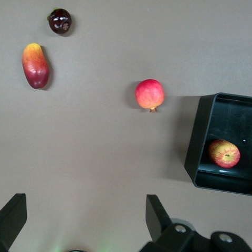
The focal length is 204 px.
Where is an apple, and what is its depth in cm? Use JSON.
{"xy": [223, 153], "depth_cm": 52.8}
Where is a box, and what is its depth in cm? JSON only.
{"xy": [197, 142], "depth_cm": 53.7}
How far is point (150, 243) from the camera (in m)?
0.087
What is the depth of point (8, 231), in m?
0.122
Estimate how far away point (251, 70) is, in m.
0.549
